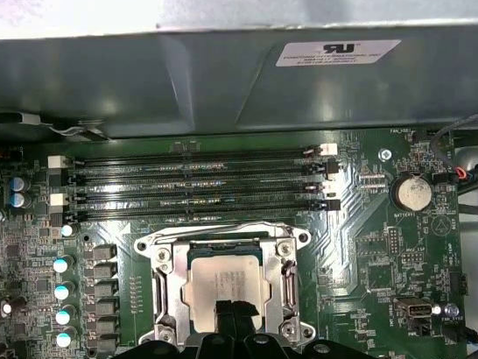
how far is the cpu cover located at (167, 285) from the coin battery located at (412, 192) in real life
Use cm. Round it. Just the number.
15
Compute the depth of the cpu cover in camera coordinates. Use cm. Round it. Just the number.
20
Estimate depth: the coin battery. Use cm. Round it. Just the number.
20
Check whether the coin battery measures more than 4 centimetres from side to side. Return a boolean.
false
